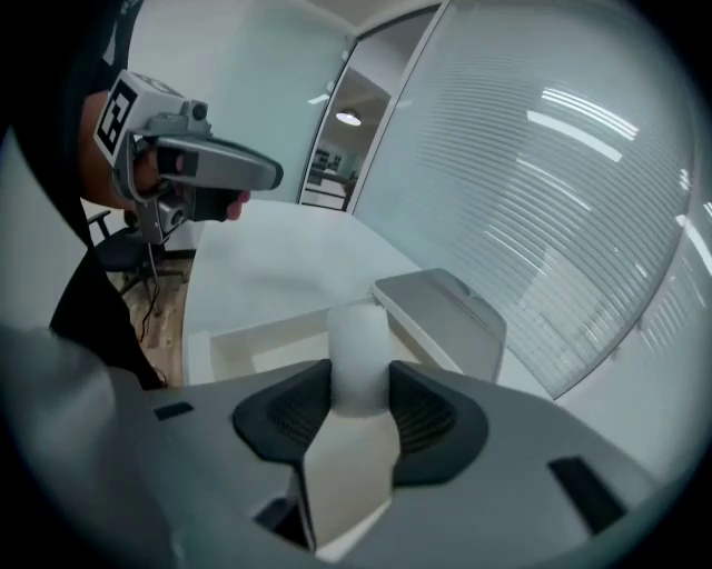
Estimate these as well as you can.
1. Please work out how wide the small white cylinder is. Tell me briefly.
Roughly 35 mm.
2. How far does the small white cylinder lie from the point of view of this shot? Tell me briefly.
Looks like 94 mm.
